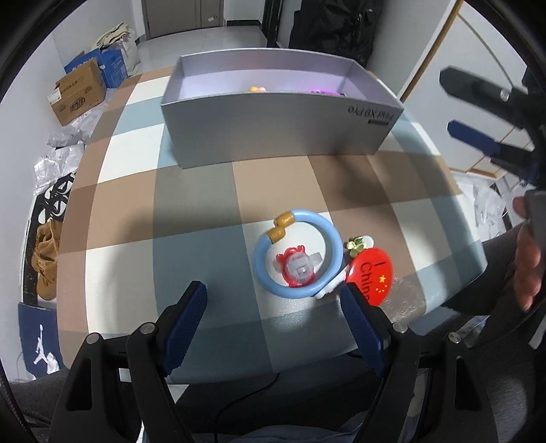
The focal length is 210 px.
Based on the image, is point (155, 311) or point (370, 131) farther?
point (370, 131)

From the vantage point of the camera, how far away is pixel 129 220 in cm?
12.8

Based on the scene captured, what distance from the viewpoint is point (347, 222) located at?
0.147 meters

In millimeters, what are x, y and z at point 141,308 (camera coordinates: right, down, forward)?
(-82, 48, 107)

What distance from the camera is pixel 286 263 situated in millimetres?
124

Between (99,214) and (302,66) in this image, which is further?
(302,66)

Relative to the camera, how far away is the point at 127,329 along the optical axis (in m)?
0.100

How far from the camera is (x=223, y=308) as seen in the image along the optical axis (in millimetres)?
115

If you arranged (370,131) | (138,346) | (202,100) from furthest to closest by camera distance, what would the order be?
(370,131), (202,100), (138,346)

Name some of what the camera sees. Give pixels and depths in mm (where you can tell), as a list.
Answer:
- red badge (370, 273): 119 mm
- blue bracelet (297, 253)
- red charm (296, 269): 116 mm

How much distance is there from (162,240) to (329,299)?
11.5cm

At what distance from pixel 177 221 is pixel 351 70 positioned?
22.8 cm

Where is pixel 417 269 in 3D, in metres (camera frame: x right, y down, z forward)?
(0.117, 0.030, 0.139)

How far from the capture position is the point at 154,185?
14.1 centimetres

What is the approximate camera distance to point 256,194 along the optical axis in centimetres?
14.8

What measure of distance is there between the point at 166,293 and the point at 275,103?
0.444 ft

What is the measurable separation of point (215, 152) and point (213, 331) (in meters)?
0.121

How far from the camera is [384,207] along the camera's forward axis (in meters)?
0.158
